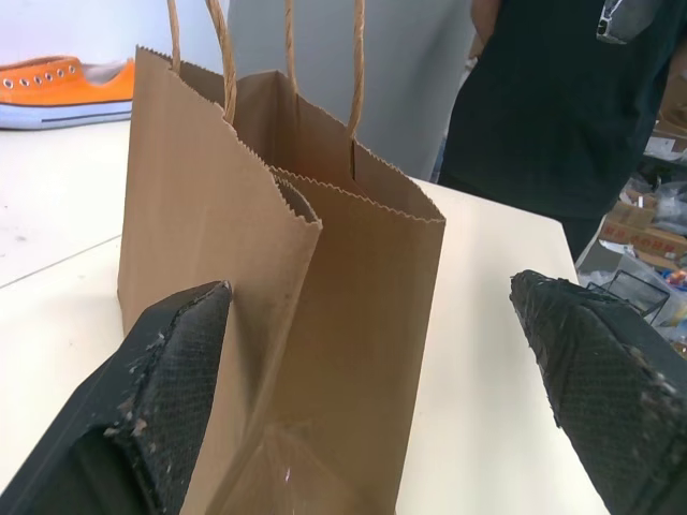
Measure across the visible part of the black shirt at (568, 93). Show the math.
Actual size ≈ 37.0 cm
Opposite edges: (476, 65), (654, 120)
Size in pixels = sqrt((654 - 476)^2 + (120 - 65)^2) = 186 px
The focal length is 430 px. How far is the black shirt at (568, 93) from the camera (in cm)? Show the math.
Depth = focal length * actual size / size in pixels = 430 * 37.0 / 186 = 85.5 cm
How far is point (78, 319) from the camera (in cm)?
26.2
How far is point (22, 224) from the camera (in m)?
0.340
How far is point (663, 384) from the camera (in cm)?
5.9
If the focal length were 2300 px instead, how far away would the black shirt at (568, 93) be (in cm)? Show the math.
Depth = focal length * actual size / size in pixels = 2300 * 37.0 / 186 = 457.5 cm
